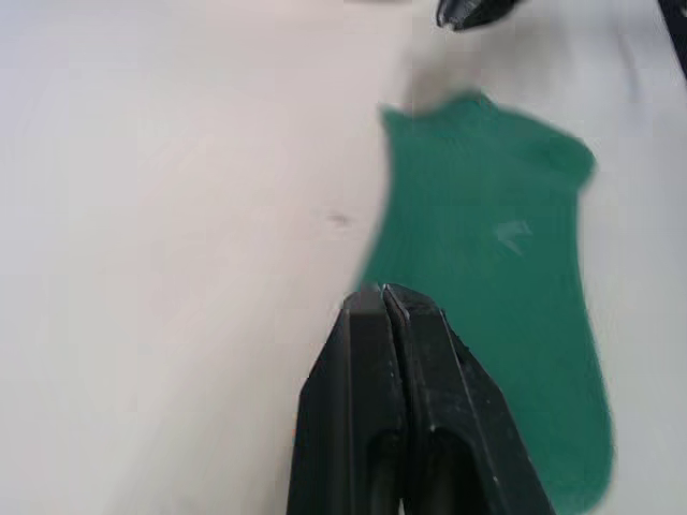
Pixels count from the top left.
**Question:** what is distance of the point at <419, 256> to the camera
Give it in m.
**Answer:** 0.148 m.

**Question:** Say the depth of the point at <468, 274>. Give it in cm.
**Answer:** 14.3 cm.

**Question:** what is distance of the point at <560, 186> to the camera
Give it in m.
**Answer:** 0.179 m.

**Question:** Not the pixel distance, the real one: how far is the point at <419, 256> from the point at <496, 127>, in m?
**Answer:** 0.093 m.

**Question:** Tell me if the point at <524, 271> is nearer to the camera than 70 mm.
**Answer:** No.

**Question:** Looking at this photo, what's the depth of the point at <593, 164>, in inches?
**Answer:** 8.1 in.

